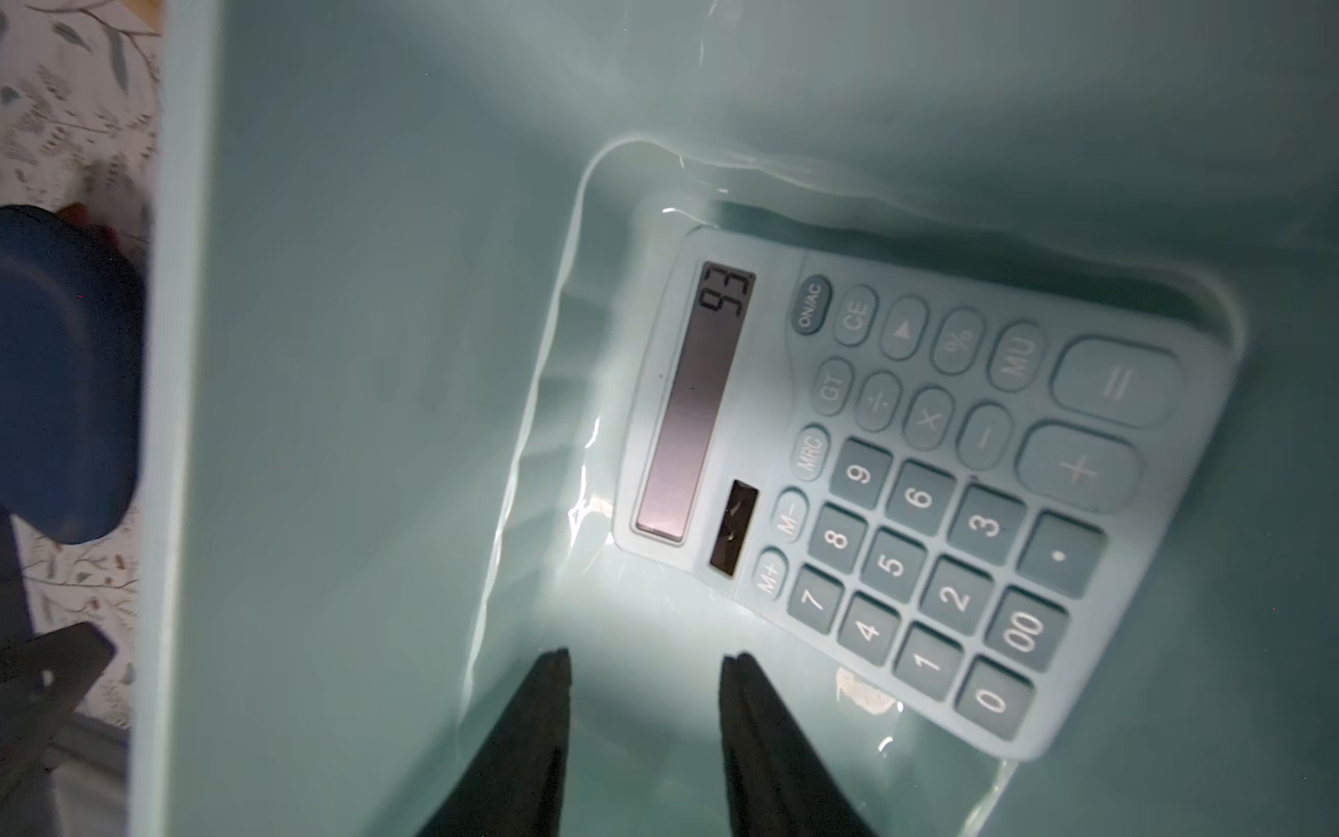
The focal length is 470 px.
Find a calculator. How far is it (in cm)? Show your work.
Position in the image: (913, 451)
Edges: (802, 640), (974, 281)
Size in the image = √((974 − 802)² + (640 − 281)²) = 398 px
Actual size ≈ 11.9 cm
Distance = focal length × actual size / size in the image = 470 × 11.9 / 398 = 14.1 cm
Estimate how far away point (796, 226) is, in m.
0.157
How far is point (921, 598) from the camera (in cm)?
14.2
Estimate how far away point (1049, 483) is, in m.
0.125
